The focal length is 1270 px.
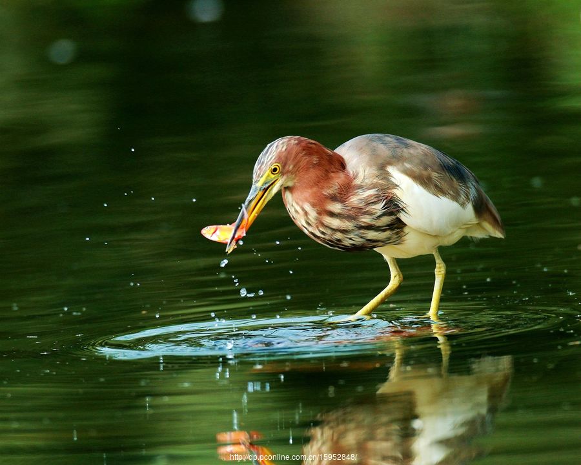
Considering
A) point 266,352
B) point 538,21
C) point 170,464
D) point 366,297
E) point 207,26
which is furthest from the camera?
point 207,26

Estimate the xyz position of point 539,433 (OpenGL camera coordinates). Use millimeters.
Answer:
(1090, -878, -5566)

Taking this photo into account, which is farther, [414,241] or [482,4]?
[482,4]

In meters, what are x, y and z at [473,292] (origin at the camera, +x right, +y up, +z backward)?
(1.27, -0.41, -8.80)

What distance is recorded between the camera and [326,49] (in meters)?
22.8

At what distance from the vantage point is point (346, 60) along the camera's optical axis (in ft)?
71.3

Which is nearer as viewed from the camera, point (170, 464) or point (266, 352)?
point (170, 464)

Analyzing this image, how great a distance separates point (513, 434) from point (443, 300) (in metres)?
3.08

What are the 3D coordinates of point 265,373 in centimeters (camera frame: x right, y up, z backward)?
(-14, -77, -693)

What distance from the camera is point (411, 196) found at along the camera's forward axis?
791 cm

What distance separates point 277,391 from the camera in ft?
21.5

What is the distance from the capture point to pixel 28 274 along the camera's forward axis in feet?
32.9

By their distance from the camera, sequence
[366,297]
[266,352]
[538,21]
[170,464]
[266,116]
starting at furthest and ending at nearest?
[538,21]
[266,116]
[366,297]
[266,352]
[170,464]

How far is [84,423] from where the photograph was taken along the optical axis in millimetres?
6242

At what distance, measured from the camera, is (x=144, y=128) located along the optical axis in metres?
16.8

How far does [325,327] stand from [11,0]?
20899 mm

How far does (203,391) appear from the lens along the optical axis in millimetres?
6609

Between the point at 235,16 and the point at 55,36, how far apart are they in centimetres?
411

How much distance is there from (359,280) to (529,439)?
13.2 ft

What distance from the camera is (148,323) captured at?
839cm

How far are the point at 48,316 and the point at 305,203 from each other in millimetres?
2161

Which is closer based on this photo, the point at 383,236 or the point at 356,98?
the point at 383,236

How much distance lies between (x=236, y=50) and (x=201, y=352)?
15.9m
